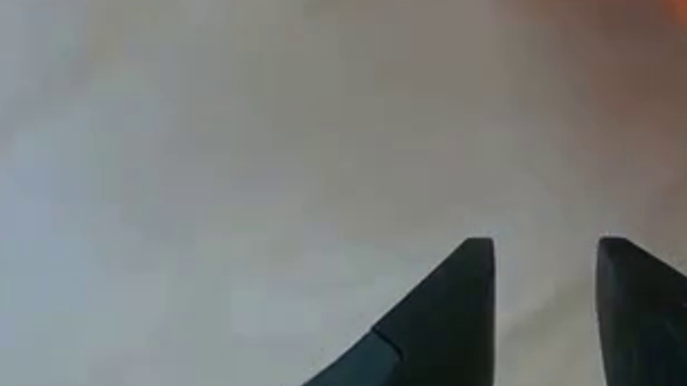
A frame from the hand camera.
### Does the spot at pixel 432,84 lie beyond 10 cm of the camera? Reply YES or NO.
YES

### Tell me how far into the scene the spot at pixel 310,5 sits, measured from the camera.
around 12.7 cm

### I'm trying to tell which is farther from the camera, the spot at pixel 649,304 or the spot at pixel 506,144.
the spot at pixel 506,144

